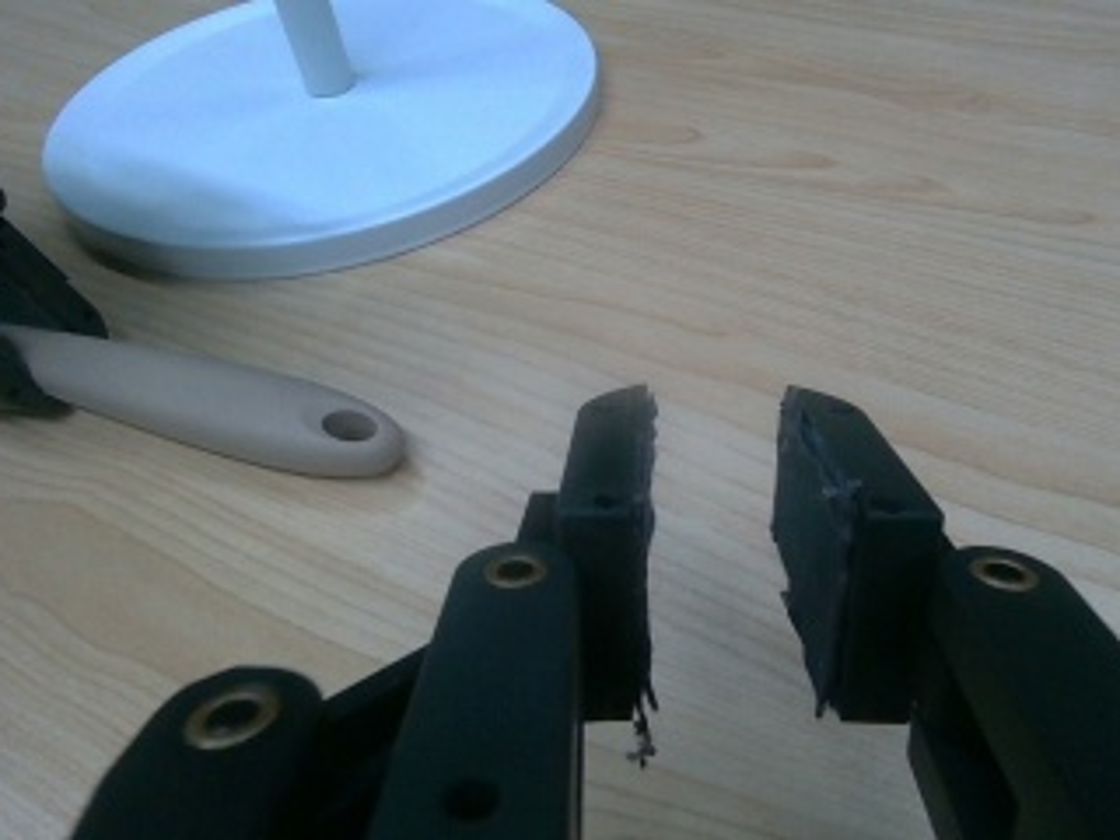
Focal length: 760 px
The real width of the handle at (267, 418) is roughly 2.2 cm.
Relative to the camera, the handle at (267, 418) sits at a depth of 18.1 cm.
